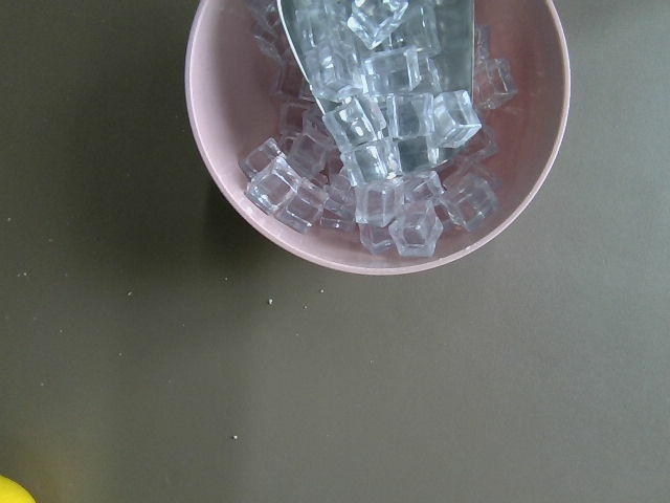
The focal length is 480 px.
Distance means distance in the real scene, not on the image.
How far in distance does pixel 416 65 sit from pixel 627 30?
0.213 metres

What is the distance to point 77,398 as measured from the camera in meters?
0.345

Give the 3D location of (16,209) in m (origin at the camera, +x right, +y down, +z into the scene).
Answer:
(-0.226, -0.029, 0.341)

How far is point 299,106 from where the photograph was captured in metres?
0.317

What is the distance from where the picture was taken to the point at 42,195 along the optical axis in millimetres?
341

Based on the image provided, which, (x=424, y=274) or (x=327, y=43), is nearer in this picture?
(x=327, y=43)

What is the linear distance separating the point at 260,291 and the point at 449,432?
174 mm

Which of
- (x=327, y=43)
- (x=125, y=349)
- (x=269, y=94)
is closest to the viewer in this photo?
(x=327, y=43)

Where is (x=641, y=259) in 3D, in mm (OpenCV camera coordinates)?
(228, 7, 361)

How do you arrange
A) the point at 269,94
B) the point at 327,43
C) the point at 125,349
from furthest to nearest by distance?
1. the point at 125,349
2. the point at 269,94
3. the point at 327,43

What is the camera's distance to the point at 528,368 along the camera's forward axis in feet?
1.179

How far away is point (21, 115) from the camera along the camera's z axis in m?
0.340

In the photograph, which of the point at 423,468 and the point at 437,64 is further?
the point at 423,468

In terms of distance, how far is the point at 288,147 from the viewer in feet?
1.015

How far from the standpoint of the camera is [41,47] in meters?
0.340

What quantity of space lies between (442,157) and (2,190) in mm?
303

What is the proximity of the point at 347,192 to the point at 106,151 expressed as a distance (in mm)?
181

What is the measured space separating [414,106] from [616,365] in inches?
10.12

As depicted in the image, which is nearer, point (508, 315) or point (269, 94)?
point (269, 94)

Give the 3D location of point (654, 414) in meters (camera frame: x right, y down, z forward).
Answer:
(0.241, 0.124, 0.364)

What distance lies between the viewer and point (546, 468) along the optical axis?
1.185 ft

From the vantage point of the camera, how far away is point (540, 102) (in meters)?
0.277

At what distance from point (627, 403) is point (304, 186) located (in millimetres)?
293
